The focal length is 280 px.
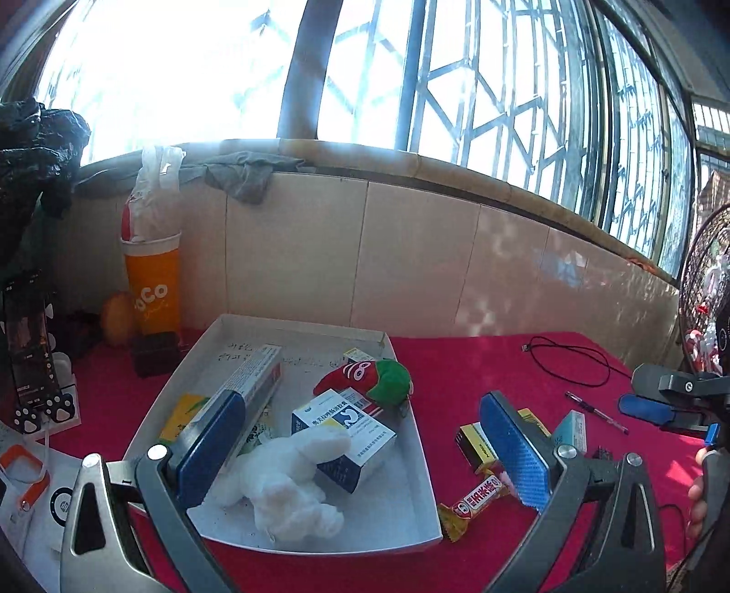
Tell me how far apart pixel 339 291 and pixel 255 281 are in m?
0.130

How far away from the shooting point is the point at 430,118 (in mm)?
562

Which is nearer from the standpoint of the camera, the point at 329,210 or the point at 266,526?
the point at 266,526

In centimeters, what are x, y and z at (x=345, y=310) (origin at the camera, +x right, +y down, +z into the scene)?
(-2.5, 0.4, 44.9)

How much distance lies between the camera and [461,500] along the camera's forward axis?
19.2 cm

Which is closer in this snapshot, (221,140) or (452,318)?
(221,140)

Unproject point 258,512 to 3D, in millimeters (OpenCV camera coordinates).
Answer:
(-67, 133, 138)

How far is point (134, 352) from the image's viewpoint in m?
0.261

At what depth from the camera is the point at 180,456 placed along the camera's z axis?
0.061m

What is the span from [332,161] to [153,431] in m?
0.412

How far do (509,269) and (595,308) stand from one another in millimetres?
437

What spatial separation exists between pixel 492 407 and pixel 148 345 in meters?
0.370

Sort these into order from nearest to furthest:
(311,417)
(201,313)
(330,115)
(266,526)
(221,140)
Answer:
(266,526) → (311,417) → (221,140) → (201,313) → (330,115)

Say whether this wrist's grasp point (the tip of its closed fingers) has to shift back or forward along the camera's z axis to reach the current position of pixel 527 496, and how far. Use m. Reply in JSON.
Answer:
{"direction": "back", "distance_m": 0.070}

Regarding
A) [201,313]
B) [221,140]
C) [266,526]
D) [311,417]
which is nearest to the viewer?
[266,526]

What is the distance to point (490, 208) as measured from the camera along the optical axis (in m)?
0.430

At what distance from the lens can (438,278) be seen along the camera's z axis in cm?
46.2

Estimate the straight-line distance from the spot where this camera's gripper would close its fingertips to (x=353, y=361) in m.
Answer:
0.215

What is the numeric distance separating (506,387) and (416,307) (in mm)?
204

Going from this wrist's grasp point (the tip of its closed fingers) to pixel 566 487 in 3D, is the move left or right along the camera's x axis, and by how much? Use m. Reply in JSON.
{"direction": "right", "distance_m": 0.051}

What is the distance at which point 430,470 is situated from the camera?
24.4 centimetres

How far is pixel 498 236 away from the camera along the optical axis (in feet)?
1.496

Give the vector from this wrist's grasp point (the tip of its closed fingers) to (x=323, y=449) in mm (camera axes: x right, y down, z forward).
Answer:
(-28, 67, 54)

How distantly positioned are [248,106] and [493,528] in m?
0.744

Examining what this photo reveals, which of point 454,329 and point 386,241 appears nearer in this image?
point 386,241

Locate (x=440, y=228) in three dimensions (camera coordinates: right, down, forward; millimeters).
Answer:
(128, -128, 427)

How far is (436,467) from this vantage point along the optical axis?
248 millimetres
